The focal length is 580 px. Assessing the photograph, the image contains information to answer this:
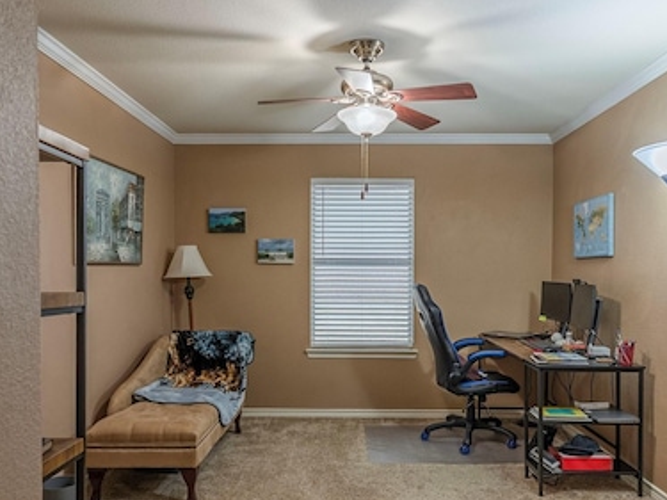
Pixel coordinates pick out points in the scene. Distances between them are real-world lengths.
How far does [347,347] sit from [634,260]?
2552mm

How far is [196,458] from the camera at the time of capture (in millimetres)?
3277

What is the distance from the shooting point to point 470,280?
494cm

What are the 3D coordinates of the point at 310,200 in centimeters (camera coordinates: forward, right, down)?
(511, -18, -43)

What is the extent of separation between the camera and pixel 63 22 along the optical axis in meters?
2.91

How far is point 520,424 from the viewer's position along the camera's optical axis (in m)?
4.60

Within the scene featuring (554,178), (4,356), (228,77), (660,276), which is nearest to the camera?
(4,356)

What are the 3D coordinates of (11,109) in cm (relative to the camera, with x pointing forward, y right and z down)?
(114, -58, -26)

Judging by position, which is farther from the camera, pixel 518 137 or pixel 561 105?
pixel 518 137

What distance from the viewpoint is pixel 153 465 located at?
331 cm

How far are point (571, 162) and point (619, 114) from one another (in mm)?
885

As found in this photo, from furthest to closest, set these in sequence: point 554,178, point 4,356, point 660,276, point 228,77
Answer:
point 554,178, point 228,77, point 660,276, point 4,356

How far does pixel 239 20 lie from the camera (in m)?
2.77

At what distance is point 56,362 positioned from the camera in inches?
129

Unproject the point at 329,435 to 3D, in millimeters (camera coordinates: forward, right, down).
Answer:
(4490, -10, 1427)

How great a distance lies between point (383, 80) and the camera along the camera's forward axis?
2.98 metres

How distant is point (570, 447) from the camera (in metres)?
3.30

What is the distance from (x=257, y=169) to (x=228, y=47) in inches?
81.5

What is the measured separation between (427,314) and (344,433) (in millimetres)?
1258

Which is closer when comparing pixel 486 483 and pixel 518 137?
pixel 486 483

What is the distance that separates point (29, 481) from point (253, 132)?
4120mm

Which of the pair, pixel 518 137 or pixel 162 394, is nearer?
pixel 162 394

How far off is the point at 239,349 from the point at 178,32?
91.7 inches
